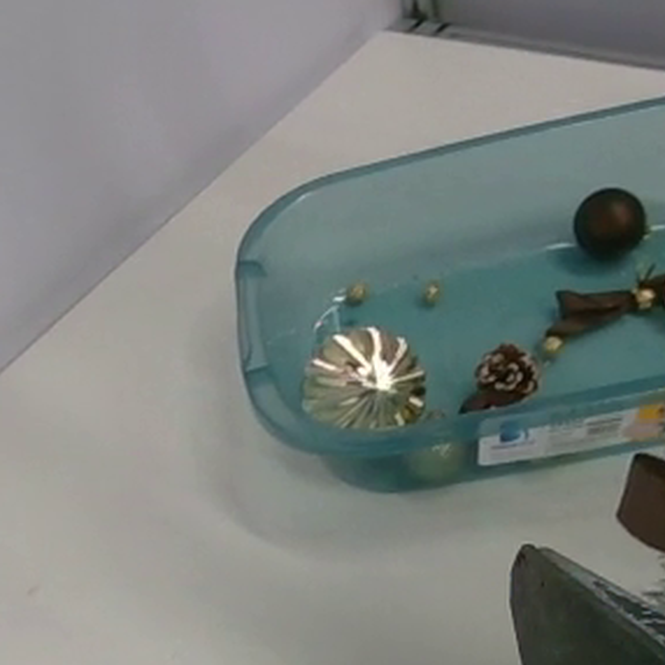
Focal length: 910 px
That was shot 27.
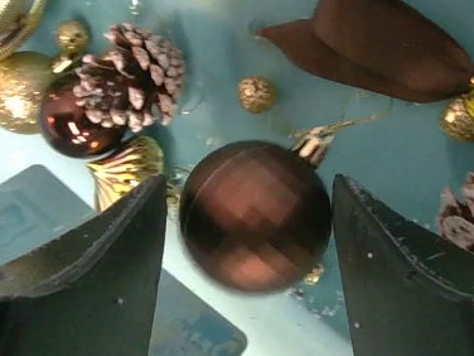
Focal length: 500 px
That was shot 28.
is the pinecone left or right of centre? left
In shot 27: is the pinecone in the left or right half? right
